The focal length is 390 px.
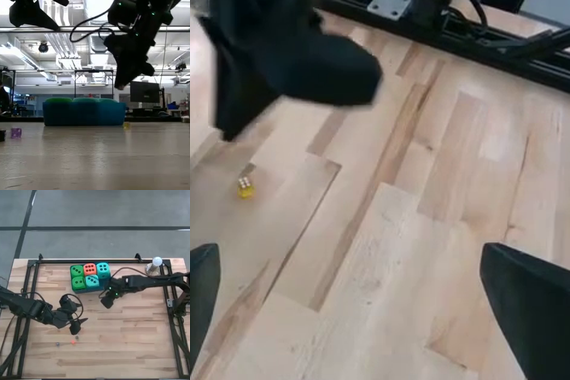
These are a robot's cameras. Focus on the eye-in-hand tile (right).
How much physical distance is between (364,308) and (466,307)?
8.9 centimetres

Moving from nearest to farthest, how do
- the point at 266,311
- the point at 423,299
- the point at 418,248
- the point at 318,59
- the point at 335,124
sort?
1. the point at 318,59
2. the point at 266,311
3. the point at 423,299
4. the point at 418,248
5. the point at 335,124

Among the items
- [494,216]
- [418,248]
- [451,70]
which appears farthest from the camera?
[451,70]

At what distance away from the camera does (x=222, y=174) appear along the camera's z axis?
37.1 cm

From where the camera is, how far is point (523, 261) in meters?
0.098

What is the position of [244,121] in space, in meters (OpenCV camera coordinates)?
(-0.094, -0.048, 0.261)

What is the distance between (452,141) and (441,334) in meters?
0.230

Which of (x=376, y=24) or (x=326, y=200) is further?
(x=376, y=24)

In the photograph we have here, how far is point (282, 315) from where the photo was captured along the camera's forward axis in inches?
11.94

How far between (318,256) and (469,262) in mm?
139

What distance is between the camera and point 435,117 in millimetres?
495

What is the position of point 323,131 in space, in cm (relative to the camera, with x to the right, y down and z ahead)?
(-6.5, -6.5, 43.7)

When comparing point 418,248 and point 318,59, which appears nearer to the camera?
point 318,59

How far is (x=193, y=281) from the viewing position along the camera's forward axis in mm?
83

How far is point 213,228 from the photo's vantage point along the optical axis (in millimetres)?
334

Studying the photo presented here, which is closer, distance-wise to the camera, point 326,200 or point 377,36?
point 326,200

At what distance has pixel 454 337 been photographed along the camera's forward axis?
32.9cm

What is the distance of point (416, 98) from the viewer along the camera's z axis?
20.04 inches

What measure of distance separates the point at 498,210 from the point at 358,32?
334mm

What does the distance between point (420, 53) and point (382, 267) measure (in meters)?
0.351

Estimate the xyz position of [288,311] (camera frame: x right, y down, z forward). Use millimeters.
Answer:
(-74, 98, 306)

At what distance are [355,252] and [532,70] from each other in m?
0.396

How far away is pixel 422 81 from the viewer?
0.536 meters
